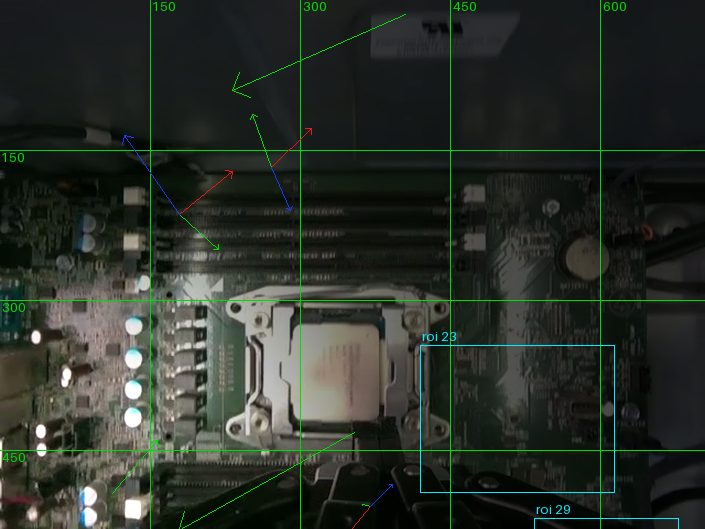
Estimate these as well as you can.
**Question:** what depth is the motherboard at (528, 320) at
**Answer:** 20.1 centimetres

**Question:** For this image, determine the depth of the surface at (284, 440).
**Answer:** 19.9 centimetres

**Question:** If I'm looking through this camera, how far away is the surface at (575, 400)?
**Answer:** 18.7 centimetres

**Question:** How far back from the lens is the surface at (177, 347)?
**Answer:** 20.0 centimetres

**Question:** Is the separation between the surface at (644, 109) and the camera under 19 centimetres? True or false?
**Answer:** True

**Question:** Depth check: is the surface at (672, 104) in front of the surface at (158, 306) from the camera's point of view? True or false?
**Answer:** True

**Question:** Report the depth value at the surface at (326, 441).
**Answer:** 19.8 centimetres

